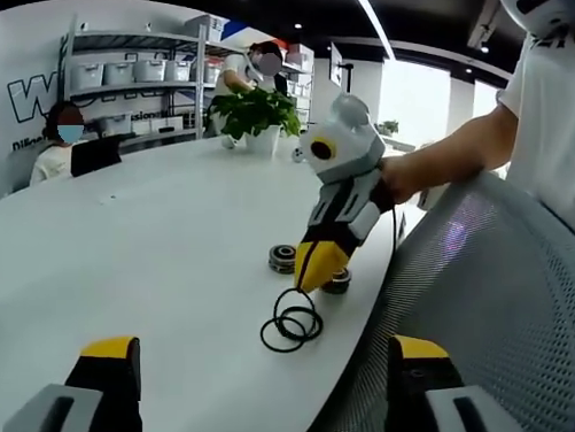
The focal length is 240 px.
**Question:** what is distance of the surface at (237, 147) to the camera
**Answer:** Around 1.13 metres.

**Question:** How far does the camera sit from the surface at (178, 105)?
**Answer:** Around 2.66 metres.

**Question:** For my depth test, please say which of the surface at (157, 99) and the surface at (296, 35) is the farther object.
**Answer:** The surface at (296, 35).

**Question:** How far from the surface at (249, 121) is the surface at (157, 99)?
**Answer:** Around 2.41 metres.

